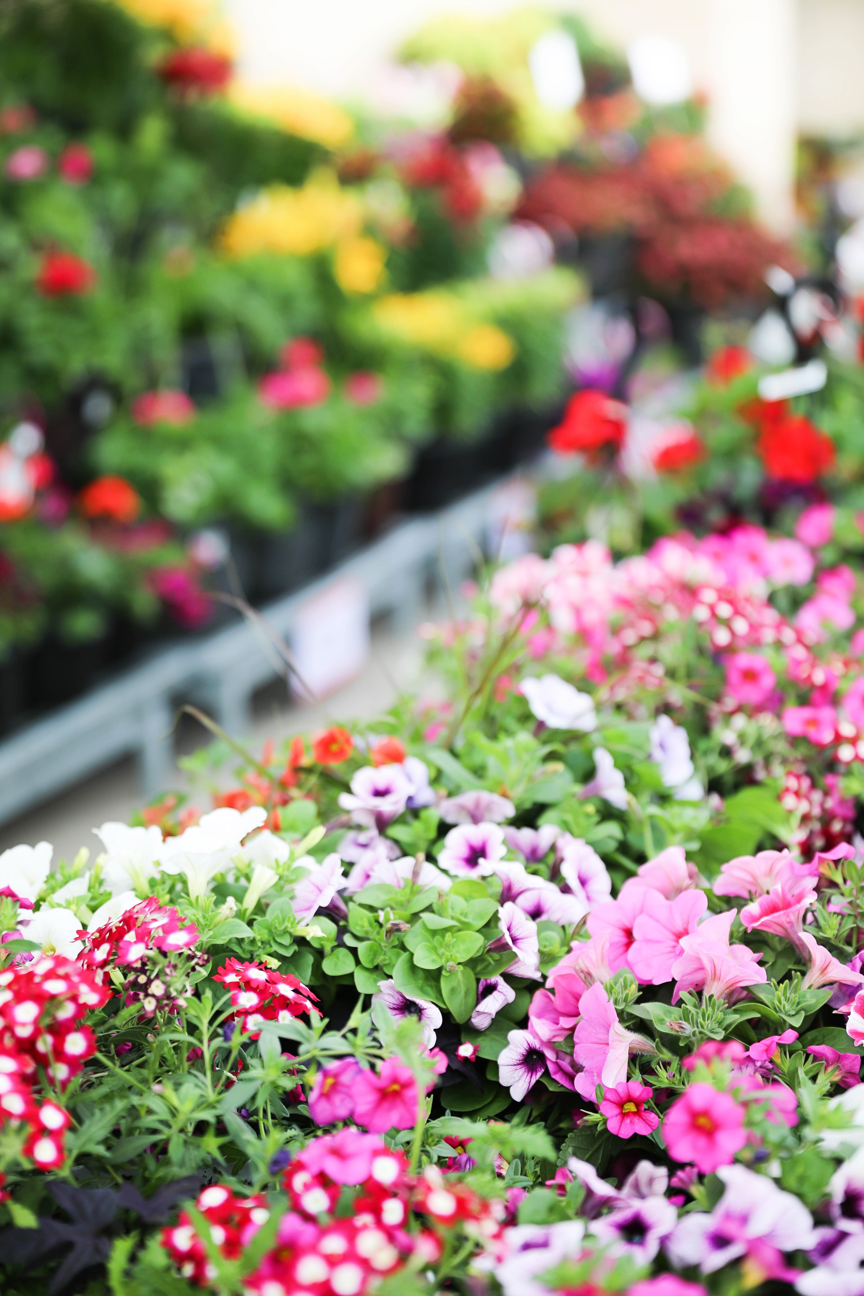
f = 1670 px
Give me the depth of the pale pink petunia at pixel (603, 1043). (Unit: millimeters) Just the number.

893

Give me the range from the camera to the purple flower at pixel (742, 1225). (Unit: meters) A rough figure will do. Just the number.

0.80

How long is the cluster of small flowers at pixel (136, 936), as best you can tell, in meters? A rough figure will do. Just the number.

0.06

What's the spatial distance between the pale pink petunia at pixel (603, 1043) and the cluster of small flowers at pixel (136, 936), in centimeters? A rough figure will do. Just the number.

26

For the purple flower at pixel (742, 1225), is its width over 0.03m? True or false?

True

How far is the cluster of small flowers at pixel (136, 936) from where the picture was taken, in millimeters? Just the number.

889

